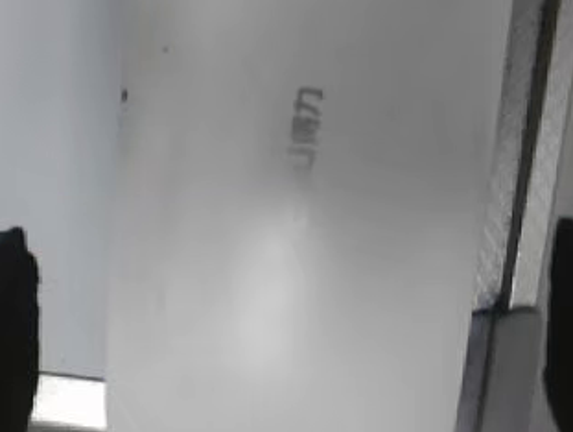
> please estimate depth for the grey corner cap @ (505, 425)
188 millimetres.
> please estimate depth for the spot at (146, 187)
156 millimetres.
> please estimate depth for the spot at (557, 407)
119 millimetres.
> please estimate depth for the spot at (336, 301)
160 millimetres.
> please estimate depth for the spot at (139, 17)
149 millimetres.
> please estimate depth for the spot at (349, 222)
157 millimetres.
